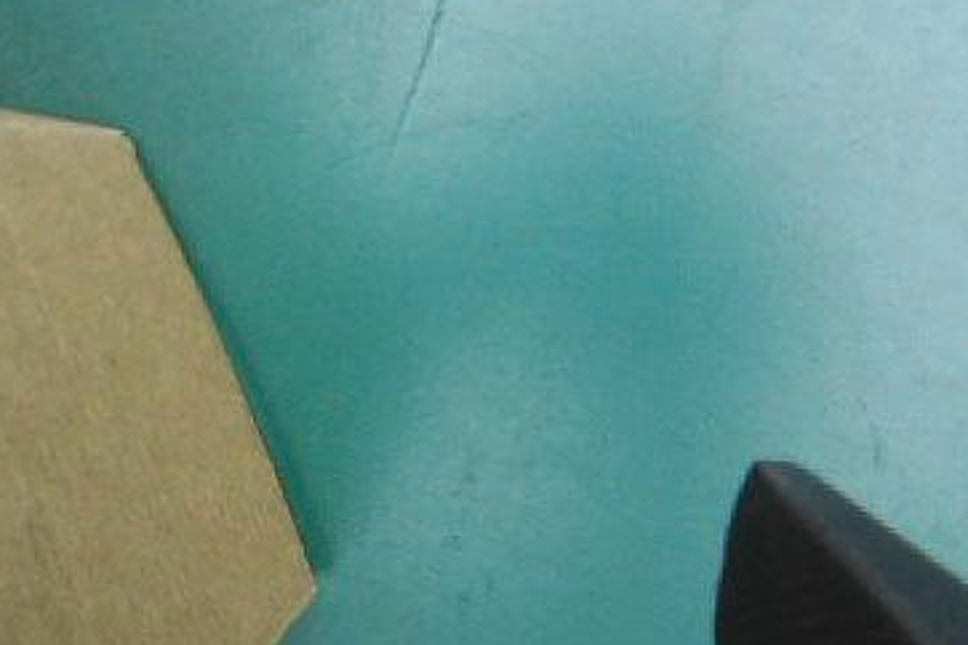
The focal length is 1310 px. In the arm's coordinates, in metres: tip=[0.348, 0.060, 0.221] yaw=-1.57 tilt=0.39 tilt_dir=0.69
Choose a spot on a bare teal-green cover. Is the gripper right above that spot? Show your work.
Bare teal-green cover: pixel (660, 22)
Spot straight below the gripper: (493, 326)
Error right in the image ≈ 0.029 m
Error up in the image ≈ 0.059 m
Image right, in the arm's axes = (cos(yaw), sin(yaw)) = (cos(-1.57), sin(-1.57)) = (0.001, -1.000)
Image up, in the arm's axes = (-sin(yaw), cos(yaw)) = (1.000, 0.001)
Move = error right * image right + error up * image up = 0.029 * (0.001, -1.000) + 0.059 * (1.000, 0.001) = (0.059, -0.029) m
Target = tip + move = (0.348, 0.060) + (0.059, -0.029) = (0.407, 0.031) m
Length of the move = sqrt(0.059^2 + (-0.029)^2) = 0.066 m
Lined up (within 0.02 m)? 0.066 >= 0.02, so no
